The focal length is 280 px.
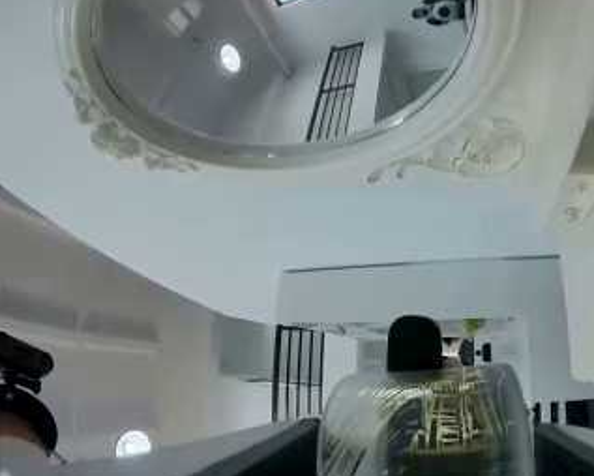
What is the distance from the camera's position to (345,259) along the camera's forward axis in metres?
1.207

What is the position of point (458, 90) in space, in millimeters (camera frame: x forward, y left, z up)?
(327, -199, 211)

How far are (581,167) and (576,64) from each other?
15.5cm

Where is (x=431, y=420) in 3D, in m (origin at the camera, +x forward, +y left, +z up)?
(0.077, -0.042, -0.063)

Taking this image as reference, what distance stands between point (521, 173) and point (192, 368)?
5.343 meters

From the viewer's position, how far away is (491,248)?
86.2cm

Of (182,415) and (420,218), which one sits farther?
(182,415)

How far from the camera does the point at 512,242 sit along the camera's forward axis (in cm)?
78.5

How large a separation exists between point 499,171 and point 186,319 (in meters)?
5.154

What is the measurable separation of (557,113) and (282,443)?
43.7cm

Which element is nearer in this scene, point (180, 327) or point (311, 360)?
point (311, 360)

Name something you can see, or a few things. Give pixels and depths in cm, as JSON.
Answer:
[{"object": "black cap", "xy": [415, 343], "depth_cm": 11.6}]

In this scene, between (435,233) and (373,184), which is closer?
(373,184)

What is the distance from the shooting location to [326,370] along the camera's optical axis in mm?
3589

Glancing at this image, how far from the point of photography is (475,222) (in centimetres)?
69.7

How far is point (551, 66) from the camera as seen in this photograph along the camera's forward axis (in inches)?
9.11

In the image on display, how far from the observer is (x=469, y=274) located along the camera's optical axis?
0.996 metres

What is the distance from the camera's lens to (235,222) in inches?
37.83
